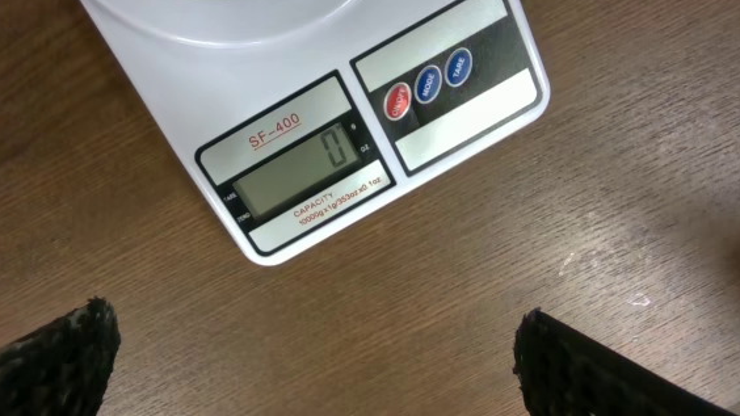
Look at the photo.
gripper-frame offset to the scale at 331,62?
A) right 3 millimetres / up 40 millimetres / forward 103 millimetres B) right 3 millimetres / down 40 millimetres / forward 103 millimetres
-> A) right 3 millimetres / up 40 millimetres / forward 103 millimetres
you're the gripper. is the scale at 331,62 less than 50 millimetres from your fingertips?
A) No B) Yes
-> A) No
